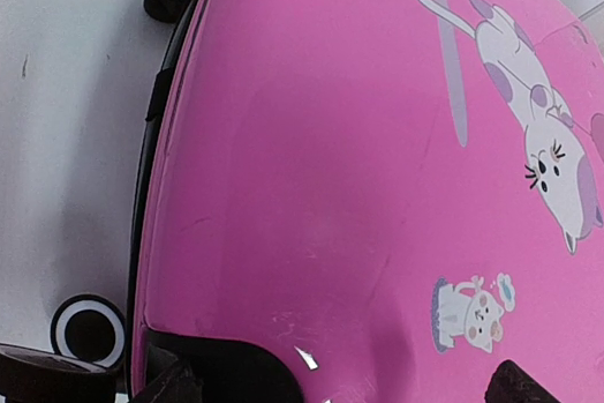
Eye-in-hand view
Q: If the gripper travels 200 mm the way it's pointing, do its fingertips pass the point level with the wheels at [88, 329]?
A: yes
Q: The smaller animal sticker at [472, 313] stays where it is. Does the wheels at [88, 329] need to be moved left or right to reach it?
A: right
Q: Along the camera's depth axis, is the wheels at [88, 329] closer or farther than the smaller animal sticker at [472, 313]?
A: farther
